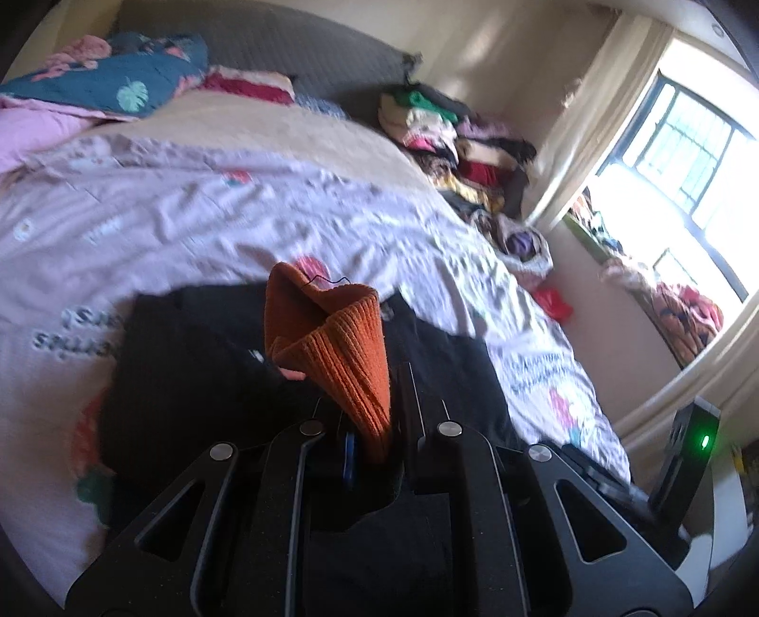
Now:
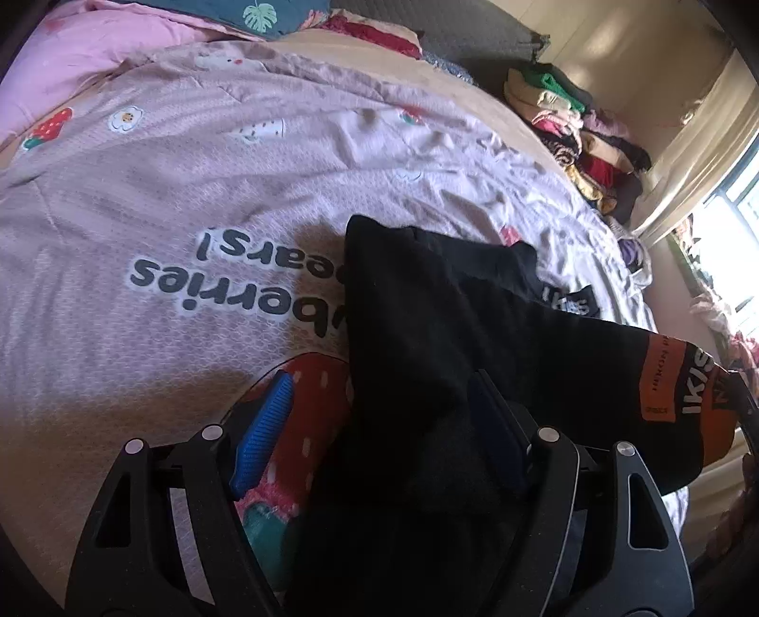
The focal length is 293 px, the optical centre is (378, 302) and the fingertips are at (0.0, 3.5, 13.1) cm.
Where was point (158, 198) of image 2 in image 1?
[45, 292]
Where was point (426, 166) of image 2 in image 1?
[230, 225]
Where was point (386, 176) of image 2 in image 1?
[185, 246]
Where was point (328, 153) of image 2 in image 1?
[147, 236]
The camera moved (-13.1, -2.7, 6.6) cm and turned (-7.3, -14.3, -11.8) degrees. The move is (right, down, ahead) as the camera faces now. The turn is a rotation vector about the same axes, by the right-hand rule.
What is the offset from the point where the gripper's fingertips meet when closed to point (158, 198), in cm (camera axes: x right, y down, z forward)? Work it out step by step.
In image 1: (45, 292)
Lens distortion: too large to triangulate
Depth ≈ 13.6 cm
Right of the camera ≈ -13.8 cm
Down from the camera ≈ -6.5 cm
From the fingertips = (right, down, depth) - fingertips = (-13.8, -6.5, 13.6) - (0.0, 3.5, 13.1) = (-13.8, -10.0, 0.5) cm
Would closing now pinch that exact spot? no
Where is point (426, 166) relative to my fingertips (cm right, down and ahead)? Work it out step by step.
In image 1: (230, 225)
Lens distortion: too large to triangulate
Depth ≈ 29.3 cm
Right of the camera ≈ 5.2 cm
Down from the camera ≈ -14.9 cm
From the fingertips = (right, down, depth) - fingertips = (5.2, -14.9, 29.3) - (0.0, 3.5, 13.1) = (5.2, -18.4, 16.2) cm
Would closing now pinch that exact spot? no
